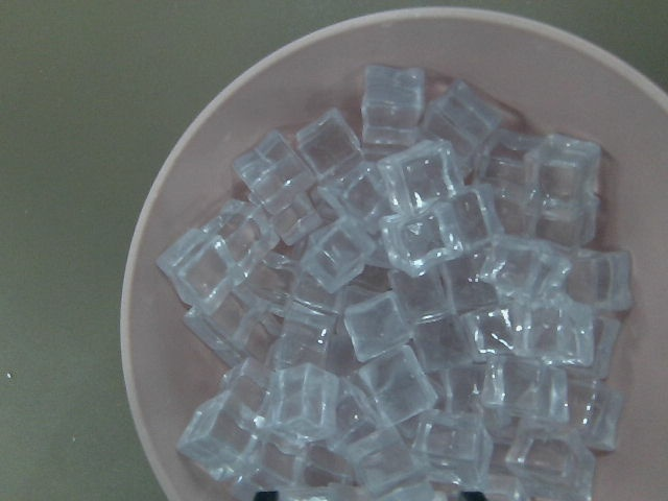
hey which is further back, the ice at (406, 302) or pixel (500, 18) ice at (406, 302)
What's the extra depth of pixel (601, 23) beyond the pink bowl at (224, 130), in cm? 5.8
